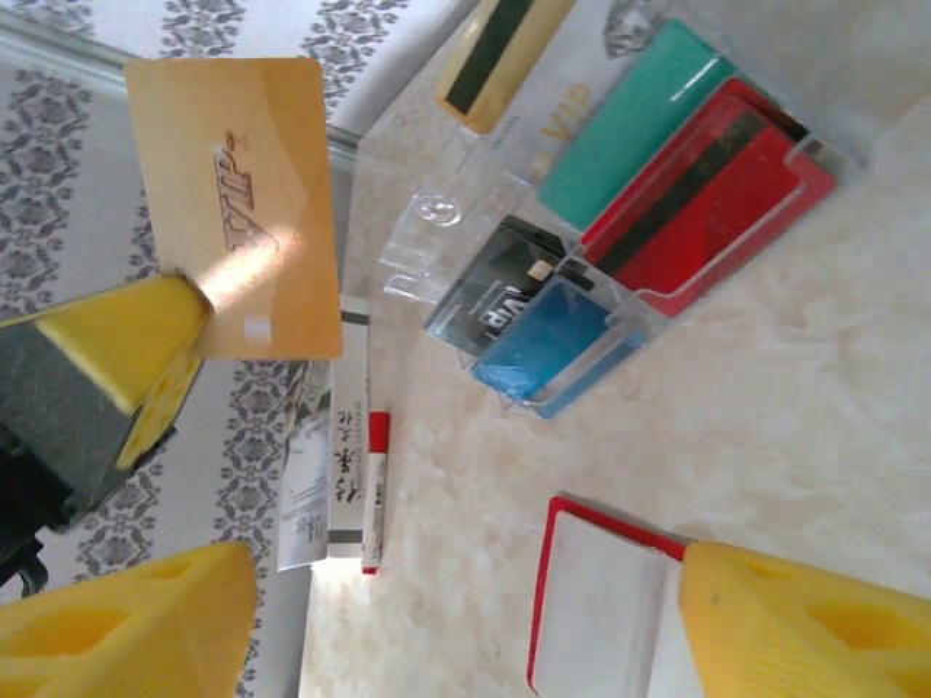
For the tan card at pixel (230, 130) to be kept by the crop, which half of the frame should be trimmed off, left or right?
right
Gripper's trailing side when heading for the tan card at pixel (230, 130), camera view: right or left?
right
